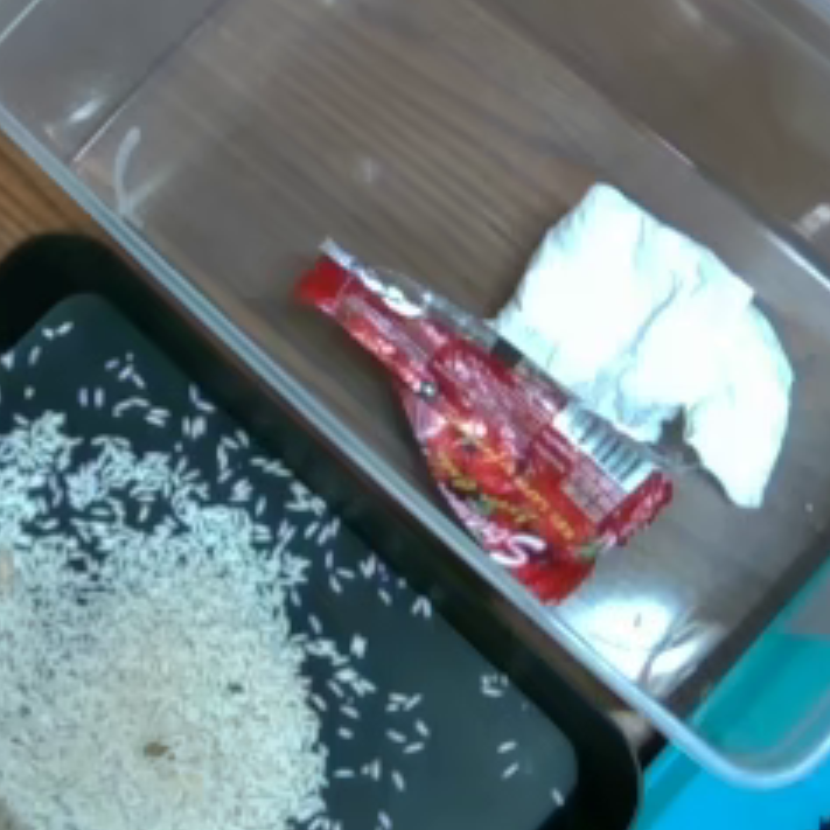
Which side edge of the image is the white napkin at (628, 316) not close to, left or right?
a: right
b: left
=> b
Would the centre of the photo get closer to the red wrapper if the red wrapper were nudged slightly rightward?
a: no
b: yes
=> a
